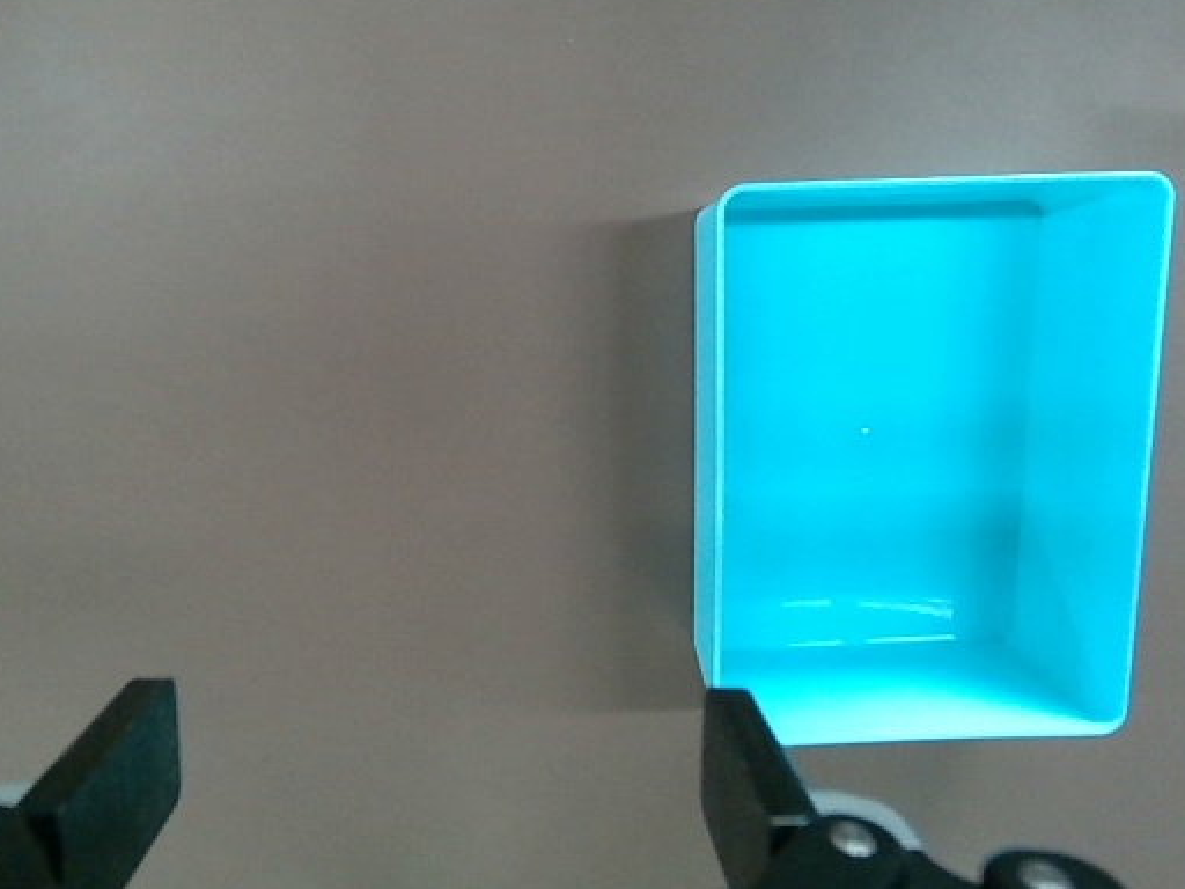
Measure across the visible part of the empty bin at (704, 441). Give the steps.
Physical size ≈ 25.3 cm
Opposite edges: (695, 460), (1151, 460)
Size in the image = 1151 − 695 = 456 px
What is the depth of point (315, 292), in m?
0.571
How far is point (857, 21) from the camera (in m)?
0.545
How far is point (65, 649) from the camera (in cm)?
61.2
